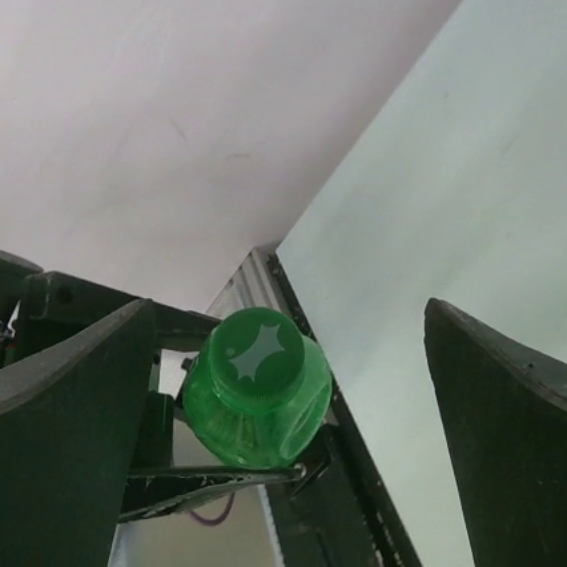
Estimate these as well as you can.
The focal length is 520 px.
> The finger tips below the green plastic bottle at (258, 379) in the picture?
No.
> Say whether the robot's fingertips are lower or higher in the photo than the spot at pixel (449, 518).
Higher.
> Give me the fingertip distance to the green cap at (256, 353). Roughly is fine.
0.02 m.
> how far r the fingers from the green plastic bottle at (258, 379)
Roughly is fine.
0.03 m.
